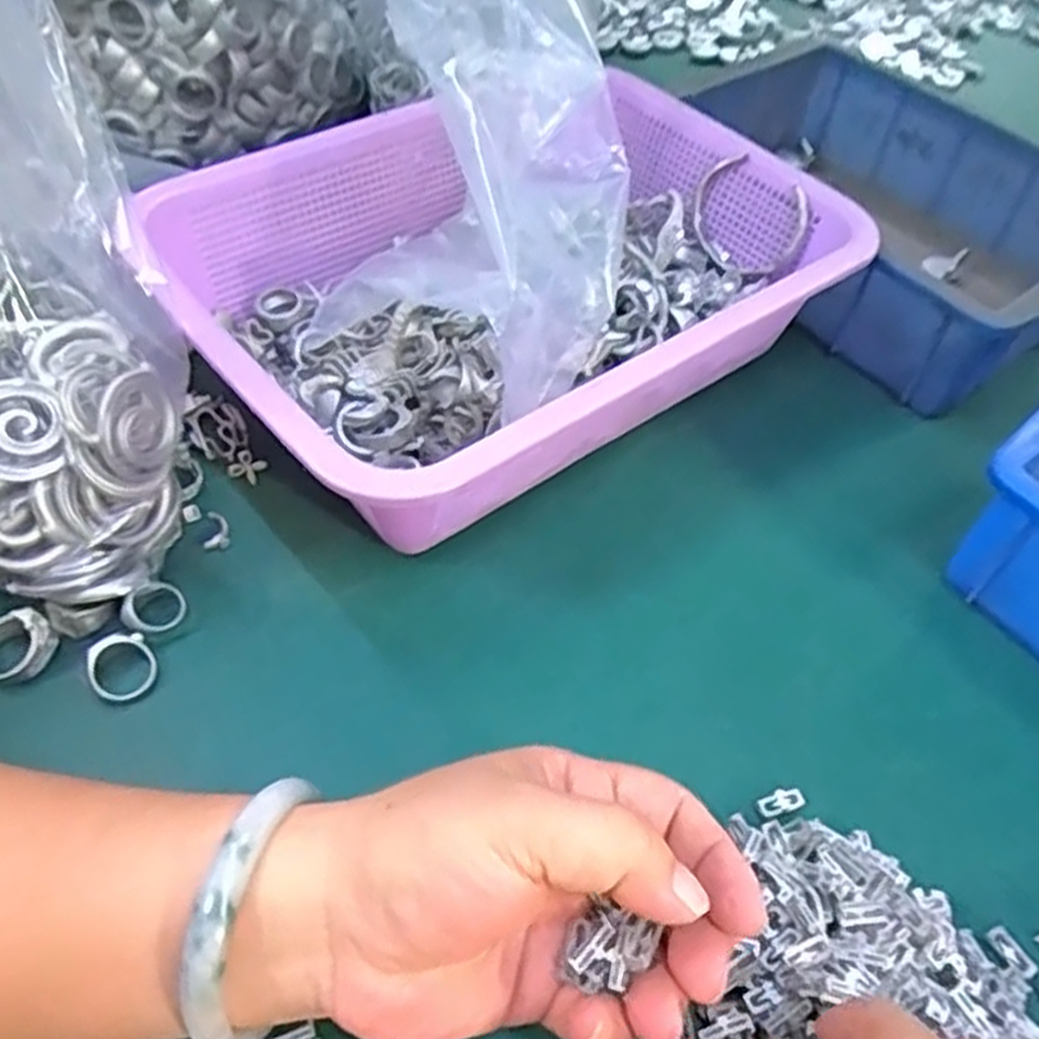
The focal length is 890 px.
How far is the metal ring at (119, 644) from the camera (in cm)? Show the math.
Edge pixels: (86, 668), (158, 668)
Actual span ~ 2.7 cm
Span in the image = 158 - 86 = 72 px
Distance from the camera = focal length * actual span / span in the image = 890 * 2.7 / 72 = 33.4 cm
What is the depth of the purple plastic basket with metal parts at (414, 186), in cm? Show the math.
Edge pixels: (261, 424), (747, 138)
Actual span ~ 27.2 cm
Span in the image = sqrt((747 - 261)**2 + (424 - 138)**2) = 564 px
Distance from the camera = focal length * actual span / span in the image = 890 * 27.2 / 564 = 42.9 cm
